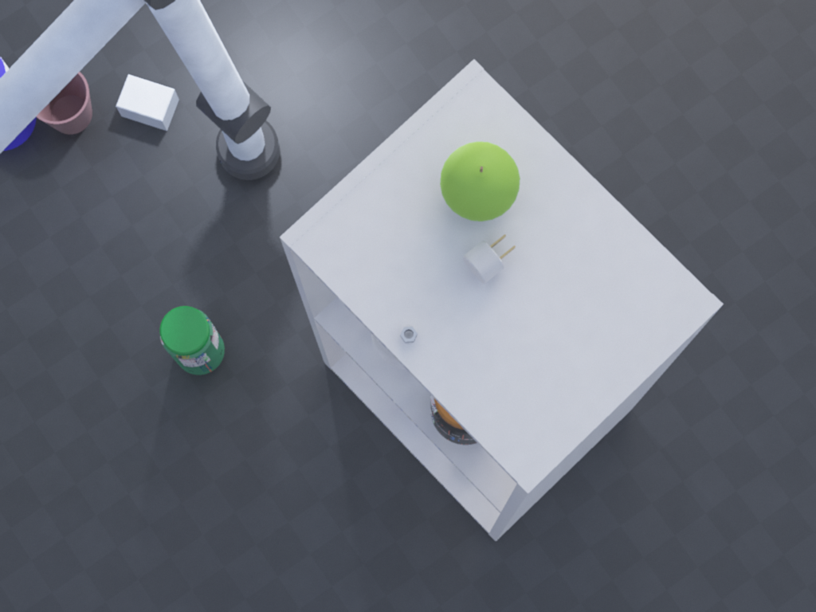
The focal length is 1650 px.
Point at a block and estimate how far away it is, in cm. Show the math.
Location: (147, 102)
Endpoints: (121, 94), (174, 111)
Apparent size = √((174 - 121)² + (111 - 94)²) = 56 px
Real size ≈ 7.0 cm
Depth = focal length × real size / apparent size = 1650 × 7.0 / 56 = 206.2 cm
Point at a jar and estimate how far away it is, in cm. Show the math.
Location: (192, 340)
Endpoints: (171, 355), (212, 325)
Apparent size = √((212 - 171)² + (355 - 325)²) = 51 px
Real size ≈ 5.9 cm
Depth = focal length × real size / apparent size = 1650 × 5.9 / 51 = 190.9 cm
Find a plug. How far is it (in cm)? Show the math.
Location: (485, 260)
Endpoints: (480, 242), (501, 269)
Apparent size = √((501 - 480)² + (269 - 242)²) = 34 px
Real size ≈ 2.9 cm
Depth = focal length × real size / apparent size = 1650 × 2.9 / 34 = 140.7 cm
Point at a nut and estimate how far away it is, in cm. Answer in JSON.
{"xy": [406, 329], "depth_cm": 139.8}
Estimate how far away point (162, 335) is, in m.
1.917
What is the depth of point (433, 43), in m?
2.136
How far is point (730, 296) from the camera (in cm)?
206.4
